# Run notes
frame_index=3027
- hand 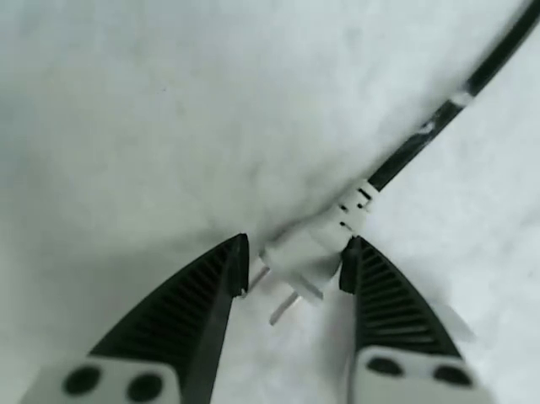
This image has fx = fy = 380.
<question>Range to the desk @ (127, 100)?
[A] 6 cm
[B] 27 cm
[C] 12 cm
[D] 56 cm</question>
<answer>[C]</answer>
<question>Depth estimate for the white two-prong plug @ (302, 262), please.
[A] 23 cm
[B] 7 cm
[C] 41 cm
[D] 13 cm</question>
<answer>[D]</answer>
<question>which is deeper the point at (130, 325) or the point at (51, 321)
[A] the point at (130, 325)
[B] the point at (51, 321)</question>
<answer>[B]</answer>
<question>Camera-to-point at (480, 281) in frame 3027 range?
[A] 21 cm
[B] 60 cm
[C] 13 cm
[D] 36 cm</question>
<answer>[C]</answer>
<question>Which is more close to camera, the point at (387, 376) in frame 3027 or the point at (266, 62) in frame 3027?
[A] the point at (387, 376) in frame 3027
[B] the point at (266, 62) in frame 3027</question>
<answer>[A]</answer>
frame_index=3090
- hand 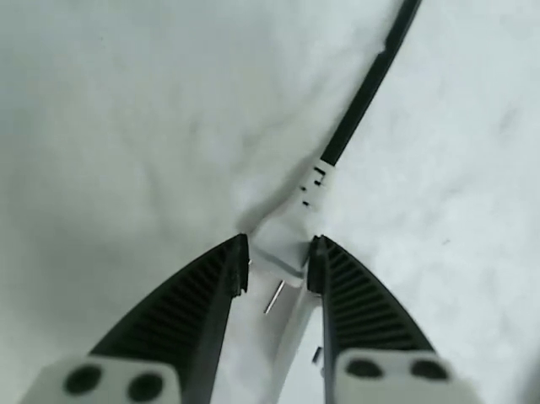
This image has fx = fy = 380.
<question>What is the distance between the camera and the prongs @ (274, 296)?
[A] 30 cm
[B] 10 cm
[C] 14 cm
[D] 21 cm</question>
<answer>[C]</answer>
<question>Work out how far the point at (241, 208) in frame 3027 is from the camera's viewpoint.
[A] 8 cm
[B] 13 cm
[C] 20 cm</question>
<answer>[B]</answer>
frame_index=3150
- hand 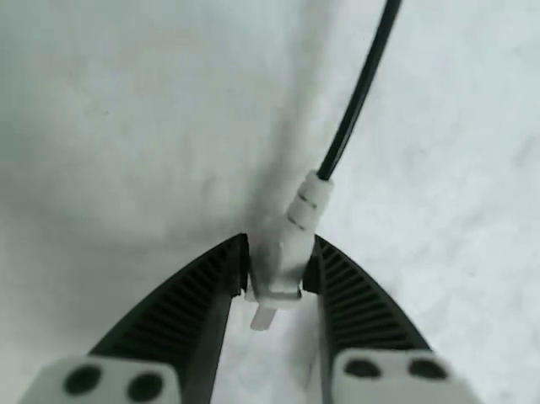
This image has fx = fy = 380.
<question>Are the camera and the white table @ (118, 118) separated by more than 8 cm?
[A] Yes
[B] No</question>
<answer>[A]</answer>
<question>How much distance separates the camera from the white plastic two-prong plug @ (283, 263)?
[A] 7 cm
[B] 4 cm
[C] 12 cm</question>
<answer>[C]</answer>
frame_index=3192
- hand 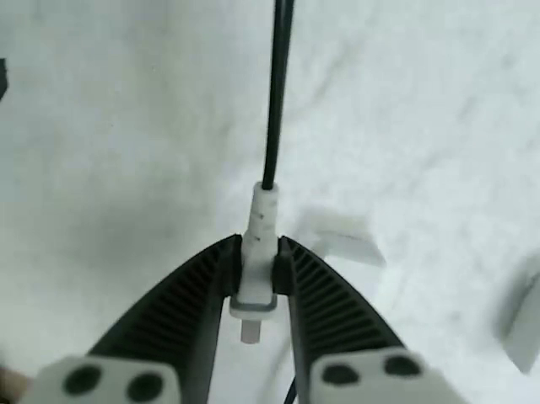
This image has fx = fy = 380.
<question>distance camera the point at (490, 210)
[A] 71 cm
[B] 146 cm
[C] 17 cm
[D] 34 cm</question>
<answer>[C]</answer>
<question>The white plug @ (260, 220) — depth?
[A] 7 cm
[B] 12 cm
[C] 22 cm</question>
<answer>[B]</answer>
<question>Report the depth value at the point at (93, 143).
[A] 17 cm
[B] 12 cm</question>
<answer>[A]</answer>
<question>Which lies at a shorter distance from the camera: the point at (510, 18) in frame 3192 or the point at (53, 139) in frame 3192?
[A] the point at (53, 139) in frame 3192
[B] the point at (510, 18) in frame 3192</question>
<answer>[B]</answer>
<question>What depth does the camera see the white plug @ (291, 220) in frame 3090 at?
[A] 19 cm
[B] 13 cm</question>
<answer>[B]</answer>
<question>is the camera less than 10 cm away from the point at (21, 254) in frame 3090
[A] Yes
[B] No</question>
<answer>[B]</answer>
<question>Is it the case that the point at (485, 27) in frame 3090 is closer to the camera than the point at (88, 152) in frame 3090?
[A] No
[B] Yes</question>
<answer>[B]</answer>
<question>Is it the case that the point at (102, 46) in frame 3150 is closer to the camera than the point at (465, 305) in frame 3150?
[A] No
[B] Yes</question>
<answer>[B]</answer>
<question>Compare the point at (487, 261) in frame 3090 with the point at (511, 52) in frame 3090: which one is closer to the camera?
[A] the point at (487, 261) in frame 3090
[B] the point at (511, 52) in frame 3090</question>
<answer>[B]</answer>
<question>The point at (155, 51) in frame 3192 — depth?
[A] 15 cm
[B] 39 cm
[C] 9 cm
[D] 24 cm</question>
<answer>[A]</answer>
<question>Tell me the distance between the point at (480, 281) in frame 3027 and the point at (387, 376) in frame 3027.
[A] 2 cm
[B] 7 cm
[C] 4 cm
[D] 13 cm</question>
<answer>[B]</answer>
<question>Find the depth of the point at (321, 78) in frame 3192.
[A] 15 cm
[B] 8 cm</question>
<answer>[A]</answer>
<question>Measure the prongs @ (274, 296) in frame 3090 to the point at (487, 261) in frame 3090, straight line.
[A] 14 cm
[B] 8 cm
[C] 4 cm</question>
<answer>[B]</answer>
